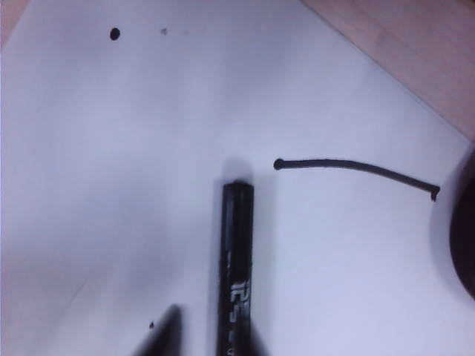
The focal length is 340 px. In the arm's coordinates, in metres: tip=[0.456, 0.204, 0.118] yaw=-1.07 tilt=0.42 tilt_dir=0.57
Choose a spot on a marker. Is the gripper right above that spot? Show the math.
Marker: pixel (236, 267)
Going straight down, the gripper lands at: (228, 240)
Offset right in the picture ≈ 0.004 m
Offset up in the picture ≈ -0.012 m
Picture right, in the arm's axes = (cos(yaw), sin(yaw)) = (cos(-1.07), sin(-1.07)) = (0.480, -0.877)
Picture up, in the arm's axes = (-sin(yaw), cos(yaw)) = (0.877, 0.480)
Move = offset right × picture right + offset up × picture up = 0.004 × (0.480, -0.877) + (-0.012) × (0.877, 0.480) = (-0.009, -0.009) m
Goal = tip + move = (0.456, 0.204) + (-0.009, -0.009) = (0.447, 0.195) m
Distance to move = √((-0.009)² + (-0.009)²) = 0.013 m
Lined up (within 0.02 m)? 0.013 < 0.02, so yes
